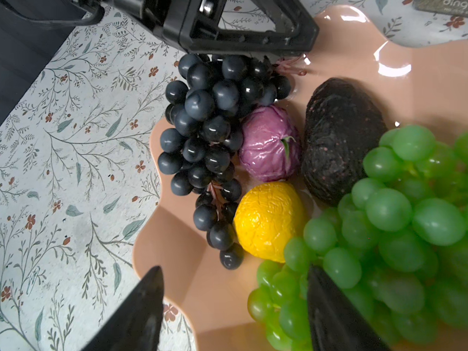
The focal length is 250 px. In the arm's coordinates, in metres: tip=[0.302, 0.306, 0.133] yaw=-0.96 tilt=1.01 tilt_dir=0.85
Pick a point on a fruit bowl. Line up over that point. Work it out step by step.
Fruit bowl: pixel (444, 86)
Where the gripper would land: (274, 281)
Gap right in the image ~ 0.124 m
Gap up in the image ~ 0.104 m
Image right, in the arm's axes = (cos(yaw), sin(yaw)) = (cos(-0.96), sin(-0.96)) = (0.574, -0.819)
Image up, in the arm's axes = (-sin(yaw), cos(yaw)) = (0.819, 0.574)
Move = gap right * image right + gap up * image up = 0.124 * (0.574, -0.819) + 0.104 * (0.819, 0.574) = (0.156, -0.042) m
Target = tip + move = (0.302, 0.306) + (0.156, -0.042) = (0.458, 0.264) m
Length of the move = sqrt(0.156**2 + (-0.042)**2) = 0.162 m
Lined up to begin with (within 0.02 m)? 0.162 >= 0.02, so no
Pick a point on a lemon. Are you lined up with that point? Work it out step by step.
Lemon: pixel (270, 215)
Where the gripper would land: (274, 281)
Gap right in the image ~ 0.001 m
Gap up in the image ~ 0.036 m
Image right, in the arm's axes = (cos(yaw), sin(yaw)) = (cos(-0.96), sin(-0.96)) = (0.574, -0.819)
Image up, in the arm's axes = (-sin(yaw), cos(yaw)) = (0.819, 0.574)
Move = gap right * image right + gap up * image up = 0.001 * (0.574, -0.819) + 0.036 * (0.819, 0.574) = (0.030, 0.020) m
Target = tip + move = (0.302, 0.306) + (0.030, 0.020) = (0.332, 0.326) m
Length of the move = sqrt(0.030**2 + 0.020**2) = 0.036 m
Lined up (within 0.02 m)? 0.036 >= 0.02, so no
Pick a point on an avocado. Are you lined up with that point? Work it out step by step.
Avocado: pixel (346, 127)
Where the gripper would land: (274, 281)
Gap right in the image ~ 0.058 m
Gap up in the image ~ 0.084 m
Image right, in the arm's axes = (cos(yaw), sin(yaw)) = (cos(-0.96), sin(-0.96)) = (0.574, -0.819)
Image up, in the arm's axes = (-sin(yaw), cos(yaw)) = (0.819, 0.574)
Move = gap right * image right + gap up * image up = 0.058 * (0.574, -0.819) + 0.084 * (0.819, 0.574) = (0.102, 0.001) m
Target = tip + move = (0.302, 0.306) + (0.102, 0.001) = (0.404, 0.307) m
Length of the move = sqrt(0.102**2 + 0.001**2) = 0.102 m
Lined up (within 0.02 m)? 0.102 >= 0.02, so no
